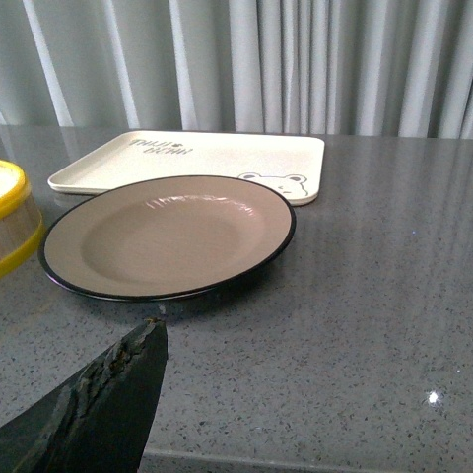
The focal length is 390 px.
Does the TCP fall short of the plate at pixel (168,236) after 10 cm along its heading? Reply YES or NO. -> YES.
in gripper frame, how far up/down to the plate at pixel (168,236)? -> 12.4 cm down.
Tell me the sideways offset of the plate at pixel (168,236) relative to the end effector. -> 12.6 cm to the left.
